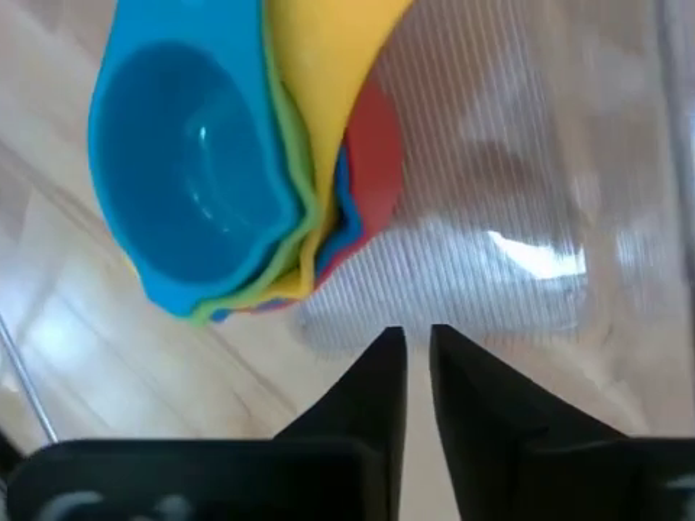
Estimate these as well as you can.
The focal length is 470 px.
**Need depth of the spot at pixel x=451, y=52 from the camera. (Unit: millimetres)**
154 mm

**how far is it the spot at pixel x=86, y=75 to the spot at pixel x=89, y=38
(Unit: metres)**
0.017 m

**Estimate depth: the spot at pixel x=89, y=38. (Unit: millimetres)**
222 mm

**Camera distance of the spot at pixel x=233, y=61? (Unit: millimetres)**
117 mm

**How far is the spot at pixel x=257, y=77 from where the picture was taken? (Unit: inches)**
4.5 in

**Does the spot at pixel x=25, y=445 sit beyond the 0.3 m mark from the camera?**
yes

